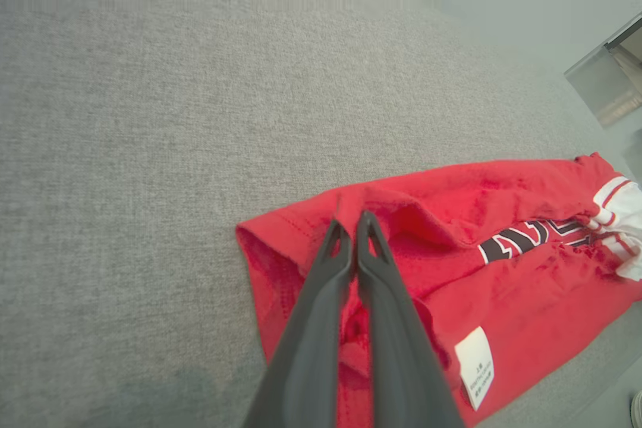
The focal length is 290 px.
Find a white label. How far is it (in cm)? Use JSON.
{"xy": [473, 348], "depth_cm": 15.2}
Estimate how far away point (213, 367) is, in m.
0.110
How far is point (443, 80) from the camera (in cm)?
26.7
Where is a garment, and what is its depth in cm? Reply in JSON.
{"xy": [513, 248], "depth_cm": 20.4}
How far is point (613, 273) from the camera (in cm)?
25.1
